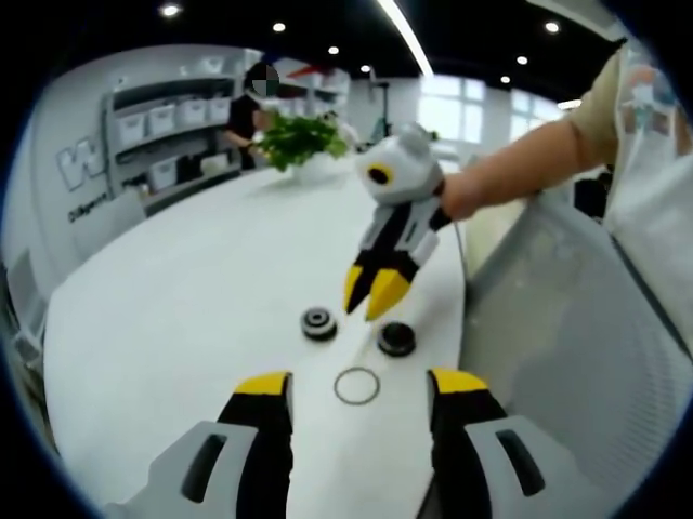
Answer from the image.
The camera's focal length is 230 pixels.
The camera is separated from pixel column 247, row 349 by 9.3 inches.
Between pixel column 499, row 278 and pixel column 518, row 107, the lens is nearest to pixel column 499, row 278.
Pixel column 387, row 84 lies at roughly 64.3 inches from the camera.
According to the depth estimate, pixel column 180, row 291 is 12.5 inches from the camera.
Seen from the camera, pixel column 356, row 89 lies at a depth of 153.6 inches.
